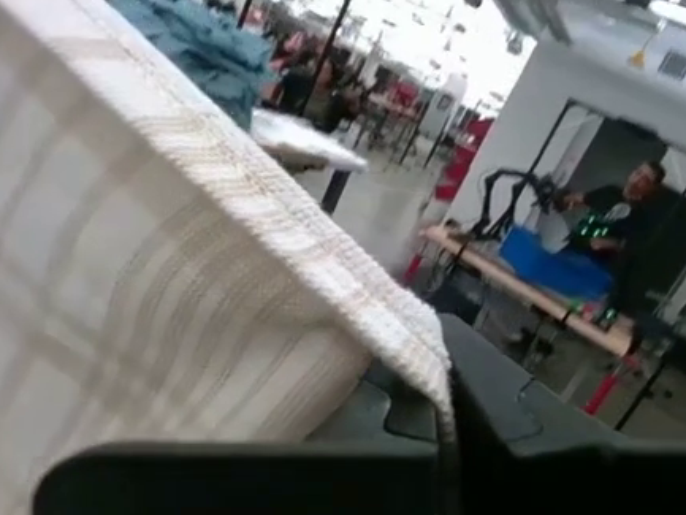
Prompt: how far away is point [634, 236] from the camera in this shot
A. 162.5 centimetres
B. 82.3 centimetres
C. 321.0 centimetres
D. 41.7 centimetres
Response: C. 321.0 centimetres

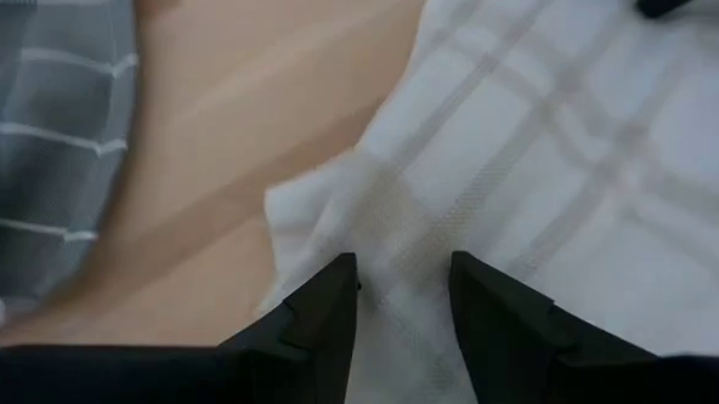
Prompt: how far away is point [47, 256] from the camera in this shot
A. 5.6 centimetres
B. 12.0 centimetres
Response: B. 12.0 centimetres

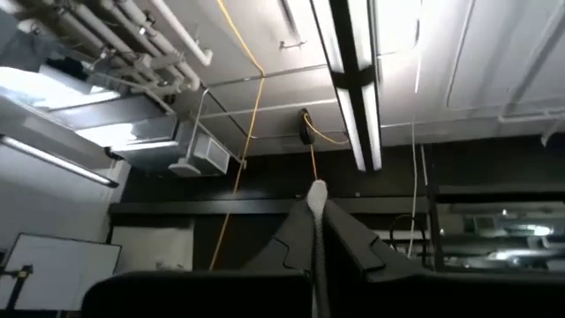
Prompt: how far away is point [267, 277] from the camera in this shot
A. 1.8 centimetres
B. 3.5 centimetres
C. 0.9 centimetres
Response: B. 3.5 centimetres

